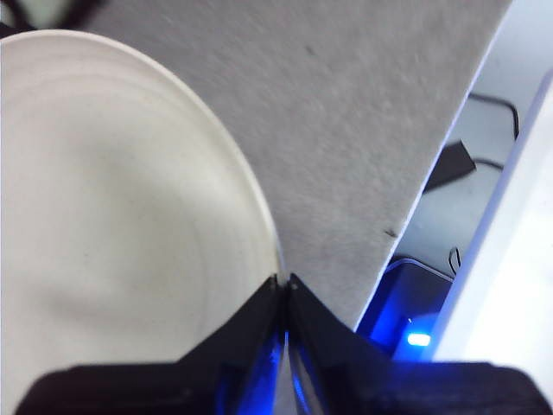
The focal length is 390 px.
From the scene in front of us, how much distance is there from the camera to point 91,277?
0.590 ft

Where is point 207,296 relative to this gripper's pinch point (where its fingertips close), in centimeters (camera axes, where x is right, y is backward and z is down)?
(-3.2, -3.5, 1.1)

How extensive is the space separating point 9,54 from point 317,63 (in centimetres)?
21.9

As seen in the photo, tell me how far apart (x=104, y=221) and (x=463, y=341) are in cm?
23.9

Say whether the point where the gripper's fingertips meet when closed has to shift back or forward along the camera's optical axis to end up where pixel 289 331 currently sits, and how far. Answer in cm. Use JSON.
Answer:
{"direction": "back", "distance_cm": 2.3}

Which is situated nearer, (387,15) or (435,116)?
(435,116)

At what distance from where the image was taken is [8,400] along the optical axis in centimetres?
17.8

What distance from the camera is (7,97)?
0.163m

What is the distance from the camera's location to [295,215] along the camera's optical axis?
0.284 metres

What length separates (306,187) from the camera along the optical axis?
290mm

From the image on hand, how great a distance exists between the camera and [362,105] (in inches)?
12.10

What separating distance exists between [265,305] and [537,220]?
10.37 inches

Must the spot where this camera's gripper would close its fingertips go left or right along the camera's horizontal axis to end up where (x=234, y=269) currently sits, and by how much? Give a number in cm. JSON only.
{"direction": "left", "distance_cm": 2.0}

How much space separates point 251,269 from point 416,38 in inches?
10.24

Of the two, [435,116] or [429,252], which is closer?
[435,116]

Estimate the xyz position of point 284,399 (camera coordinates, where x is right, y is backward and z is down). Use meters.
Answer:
(0.001, -0.262, 0.127)

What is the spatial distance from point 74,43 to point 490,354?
299 mm

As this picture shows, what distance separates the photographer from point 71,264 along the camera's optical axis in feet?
0.591

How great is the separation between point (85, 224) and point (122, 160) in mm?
35

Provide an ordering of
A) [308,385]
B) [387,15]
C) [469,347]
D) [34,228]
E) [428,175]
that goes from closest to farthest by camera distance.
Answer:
[308,385], [34,228], [469,347], [428,175], [387,15]

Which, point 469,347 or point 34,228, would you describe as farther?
point 469,347

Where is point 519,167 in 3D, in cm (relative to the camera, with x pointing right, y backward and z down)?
(17.4, -29.1, -3.0)

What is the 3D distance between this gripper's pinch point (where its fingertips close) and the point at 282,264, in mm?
11

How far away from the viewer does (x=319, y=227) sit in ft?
0.923

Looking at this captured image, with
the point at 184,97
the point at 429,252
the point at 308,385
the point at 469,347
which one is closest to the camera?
the point at 308,385

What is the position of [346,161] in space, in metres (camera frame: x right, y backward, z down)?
(0.047, -0.295, -0.035)

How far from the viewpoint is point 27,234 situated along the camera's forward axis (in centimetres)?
17.9
